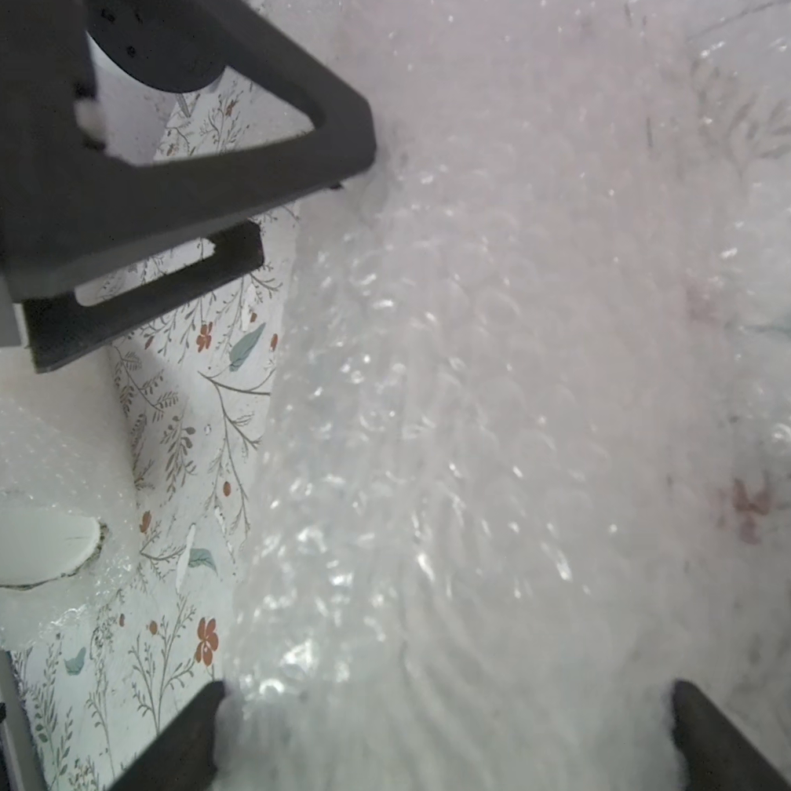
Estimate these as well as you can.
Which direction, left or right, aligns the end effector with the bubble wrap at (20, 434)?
Left, I think.
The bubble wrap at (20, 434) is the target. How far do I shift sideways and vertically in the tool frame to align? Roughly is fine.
The gripper should go 22 cm left and 4 cm down.
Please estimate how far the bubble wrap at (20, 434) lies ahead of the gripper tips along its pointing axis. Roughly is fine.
Around 17 cm to go.
